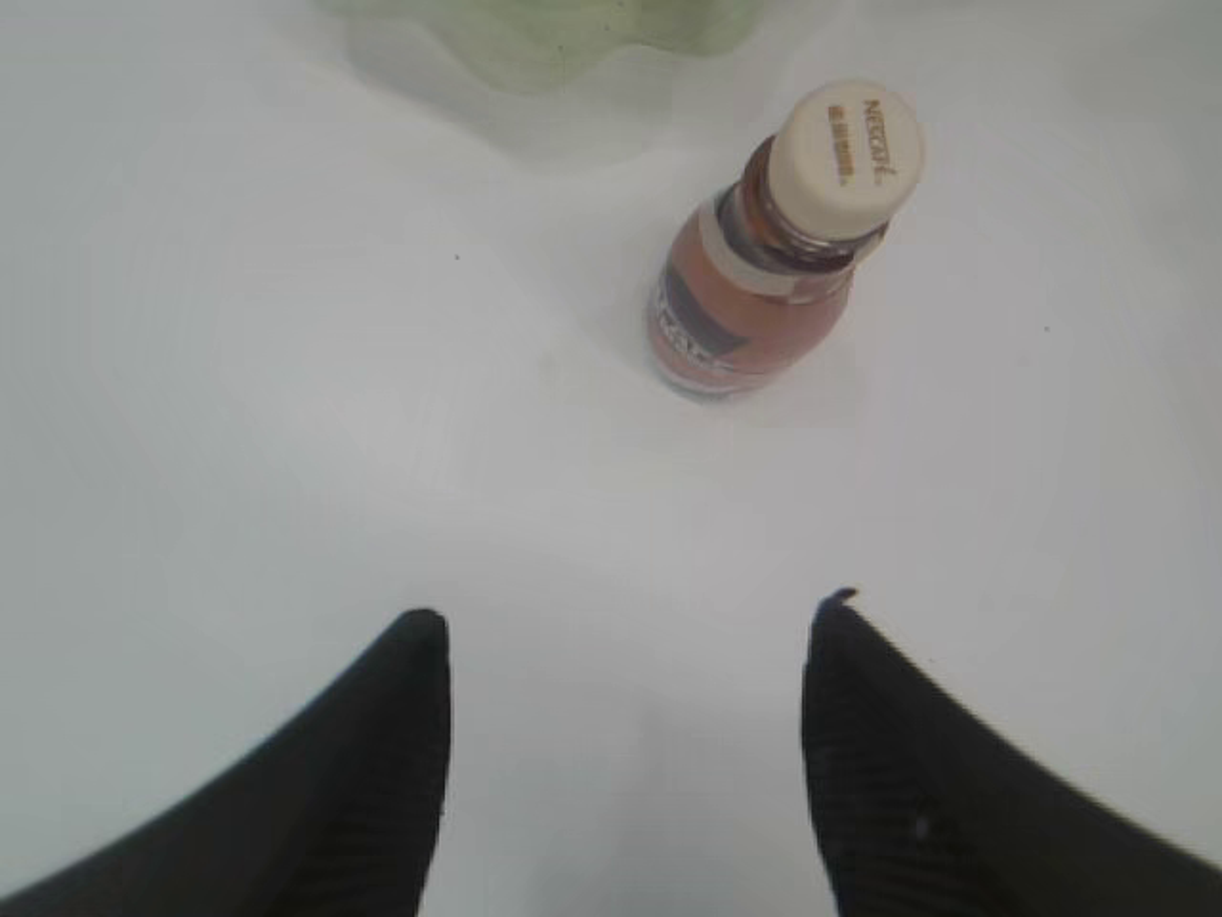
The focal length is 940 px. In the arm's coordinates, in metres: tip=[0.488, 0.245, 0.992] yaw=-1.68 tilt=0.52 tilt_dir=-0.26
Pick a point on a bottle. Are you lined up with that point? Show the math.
Bottle: at (757, 276)
Spot straight below the gripper: (565, 599)
Offset right in the picture ≈ 0.044 m
Offset up in the picture ≈ 0.090 m
Picture right, in the arm's axes = (cos(yaw), sin(yaw)) = (cos(-1.68), sin(-1.68)) = (-0.109, -0.994)
Picture up, in the arm's axes = (-sin(yaw), cos(yaw)) = (0.994, -0.109)
Move = offset right × picture right + offset up × picture up = 0.044 × (-0.109, -0.994) + 0.090 × (0.994, -0.109) = (0.085, -0.054) m
Goal = tip + move = (0.488, 0.245) + (0.085, -0.054) = (0.573, 0.191) m
Distance to move = √(0.085² + (-0.054)²) = 0.101 m
Lined up (within 0.02 m)? 0.101 ≥ 0.02, so no
